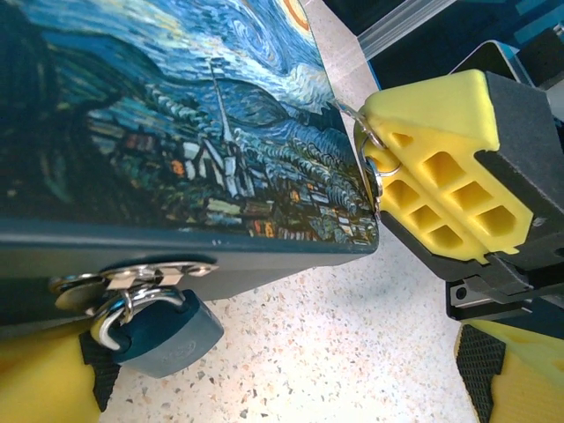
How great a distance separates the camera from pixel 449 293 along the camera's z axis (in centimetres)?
16.2

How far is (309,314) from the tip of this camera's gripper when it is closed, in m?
0.111

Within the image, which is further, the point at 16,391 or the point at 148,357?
the point at 148,357

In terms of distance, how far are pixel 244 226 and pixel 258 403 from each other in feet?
0.358

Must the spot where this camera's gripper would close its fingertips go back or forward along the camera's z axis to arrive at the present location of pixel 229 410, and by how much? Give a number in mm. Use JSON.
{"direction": "forward", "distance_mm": 42}

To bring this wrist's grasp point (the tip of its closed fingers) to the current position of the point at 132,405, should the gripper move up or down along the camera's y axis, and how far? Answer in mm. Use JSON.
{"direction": "down", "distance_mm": 28}

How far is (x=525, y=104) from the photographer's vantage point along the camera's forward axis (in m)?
0.111

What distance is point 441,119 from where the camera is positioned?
3.95 inches

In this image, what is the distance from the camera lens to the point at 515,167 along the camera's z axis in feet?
0.303

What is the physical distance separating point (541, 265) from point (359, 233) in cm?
6.1

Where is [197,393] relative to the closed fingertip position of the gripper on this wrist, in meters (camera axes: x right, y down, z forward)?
(-0.033, 0.034, 0.034)

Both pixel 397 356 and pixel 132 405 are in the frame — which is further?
pixel 397 356

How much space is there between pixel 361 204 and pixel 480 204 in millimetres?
37

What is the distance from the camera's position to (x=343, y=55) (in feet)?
1.691

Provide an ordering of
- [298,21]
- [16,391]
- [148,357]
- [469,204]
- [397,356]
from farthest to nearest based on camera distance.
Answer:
[397,356]
[298,21]
[469,204]
[148,357]
[16,391]

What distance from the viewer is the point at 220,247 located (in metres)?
0.066

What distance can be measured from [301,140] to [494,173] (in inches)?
2.20

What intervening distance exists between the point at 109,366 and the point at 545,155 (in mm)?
137

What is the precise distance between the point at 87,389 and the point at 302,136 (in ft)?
0.287

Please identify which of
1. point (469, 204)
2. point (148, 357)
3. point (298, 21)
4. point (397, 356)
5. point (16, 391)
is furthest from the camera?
point (397, 356)

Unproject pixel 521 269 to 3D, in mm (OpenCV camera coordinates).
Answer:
(83, 20, 117)

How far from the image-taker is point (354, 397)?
0.666 ft

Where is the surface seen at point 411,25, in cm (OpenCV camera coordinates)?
(24.6, -34.9, 64.2)

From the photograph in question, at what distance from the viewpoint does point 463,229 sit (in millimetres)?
115

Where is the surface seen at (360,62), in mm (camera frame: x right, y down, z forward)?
(139, -263, 602)

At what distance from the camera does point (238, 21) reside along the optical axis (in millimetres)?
101

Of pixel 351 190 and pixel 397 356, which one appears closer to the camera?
pixel 351 190
